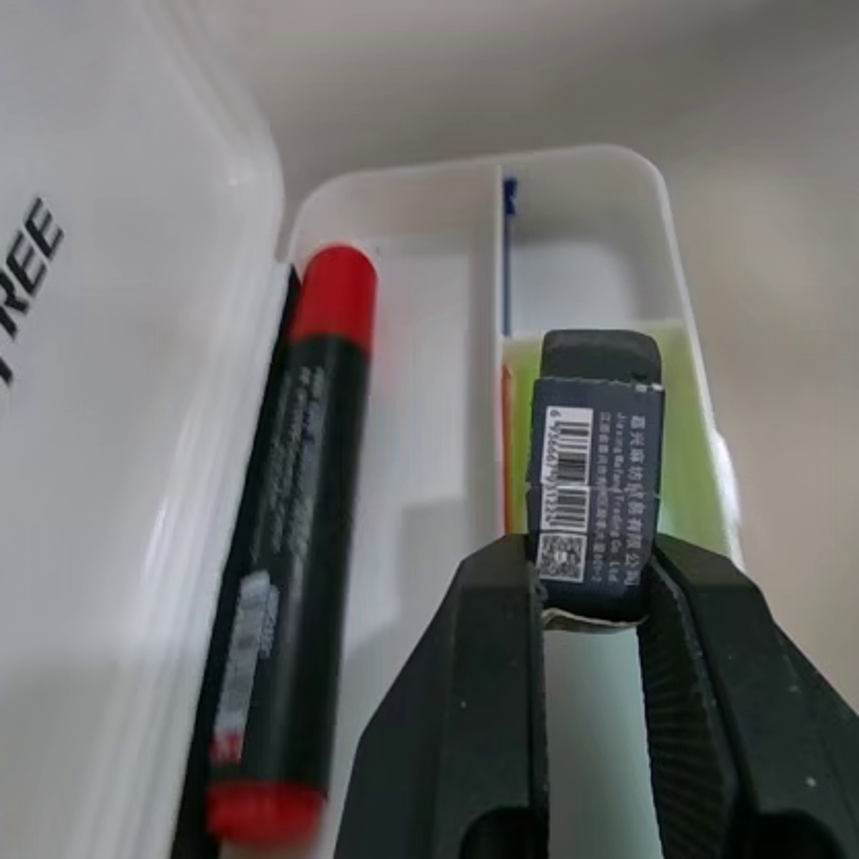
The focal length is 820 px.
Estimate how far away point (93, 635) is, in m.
0.114
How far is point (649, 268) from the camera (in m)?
0.168
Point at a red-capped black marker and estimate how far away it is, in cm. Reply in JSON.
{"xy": [270, 752], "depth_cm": 11.2}
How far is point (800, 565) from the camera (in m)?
0.130
